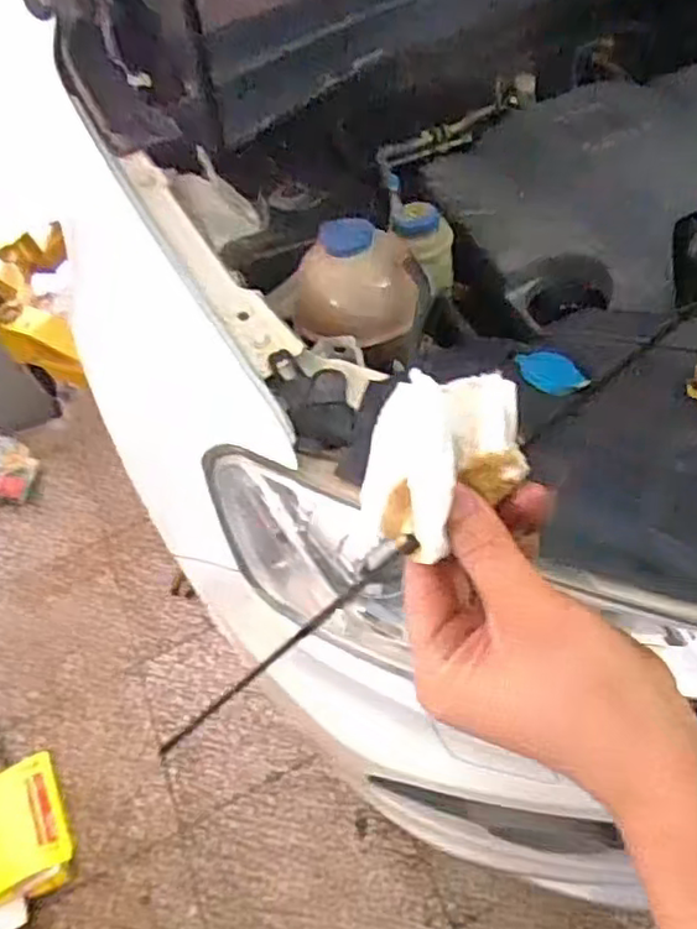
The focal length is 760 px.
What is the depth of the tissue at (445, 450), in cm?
29.6
